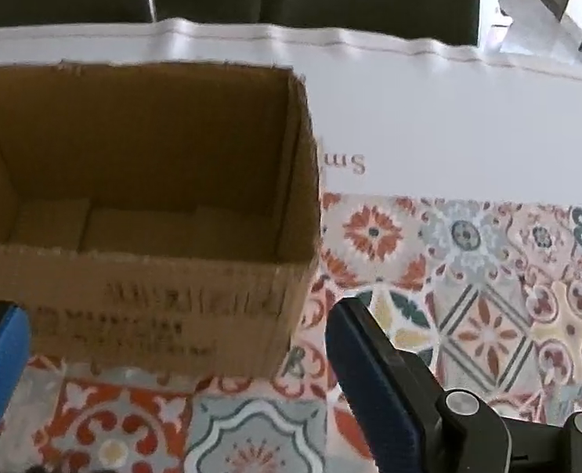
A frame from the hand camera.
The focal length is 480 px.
Prompt: Depth reading at point (191, 289)? Report lengths in inches. Format: JSON
Response: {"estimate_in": 8.4}

Prompt: I'd like the distance from the camera to point (546, 100). Report lengths in inches. Format: JSON
Response: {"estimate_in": 22.8}

Prompt: Could you check if point (507, 328) is closer to the camera than 9 in? Format: JSON
Response: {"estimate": false}

Prompt: I'd like the distance from the camera to point (377, 266). Report lengths in inches. Format: JSON
Response: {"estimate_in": 15.6}

Prompt: is point (121, 413) nearer to camera compared to point (427, 81)
Format: JSON
Response: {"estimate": true}

Prompt: Need depth of point (83, 462) from the camera. Report lengths in inches. Format: JSON
Response: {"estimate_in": 10.7}

